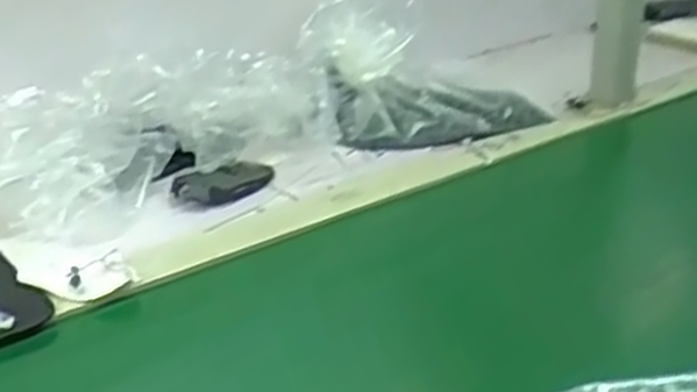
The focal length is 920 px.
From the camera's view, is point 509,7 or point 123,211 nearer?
point 123,211

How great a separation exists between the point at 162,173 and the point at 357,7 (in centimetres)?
32.0

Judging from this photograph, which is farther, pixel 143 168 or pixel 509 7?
pixel 509 7

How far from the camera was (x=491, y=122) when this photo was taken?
104.5cm

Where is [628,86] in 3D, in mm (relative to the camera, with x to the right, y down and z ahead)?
(337, -131, 1112)

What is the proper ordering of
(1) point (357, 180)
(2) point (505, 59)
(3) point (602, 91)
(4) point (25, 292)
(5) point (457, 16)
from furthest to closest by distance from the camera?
(5) point (457, 16), (2) point (505, 59), (3) point (602, 91), (1) point (357, 180), (4) point (25, 292)

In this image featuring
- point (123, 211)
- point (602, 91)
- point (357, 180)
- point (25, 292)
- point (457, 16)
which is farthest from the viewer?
point (457, 16)

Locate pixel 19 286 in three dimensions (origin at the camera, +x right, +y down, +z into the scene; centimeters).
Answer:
(-26.9, 7.4, 75.4)

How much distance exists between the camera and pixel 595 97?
1.137 meters

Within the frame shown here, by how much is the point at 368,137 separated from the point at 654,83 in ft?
1.206

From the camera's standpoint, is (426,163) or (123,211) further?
(426,163)

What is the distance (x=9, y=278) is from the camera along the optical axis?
0.764 metres

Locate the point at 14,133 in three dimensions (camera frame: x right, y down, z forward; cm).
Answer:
(-29.9, -5.6, 82.7)

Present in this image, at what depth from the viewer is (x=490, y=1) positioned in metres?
1.514

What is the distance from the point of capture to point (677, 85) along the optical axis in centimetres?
111.3

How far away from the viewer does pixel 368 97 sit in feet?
3.481

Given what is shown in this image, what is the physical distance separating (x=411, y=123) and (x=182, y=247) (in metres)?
0.328

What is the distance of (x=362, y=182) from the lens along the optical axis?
0.963 meters

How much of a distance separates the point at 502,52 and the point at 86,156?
762 mm

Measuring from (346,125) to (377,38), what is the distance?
11.2 cm

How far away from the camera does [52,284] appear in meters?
0.745

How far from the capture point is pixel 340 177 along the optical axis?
966mm

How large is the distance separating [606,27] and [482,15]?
1.256 feet
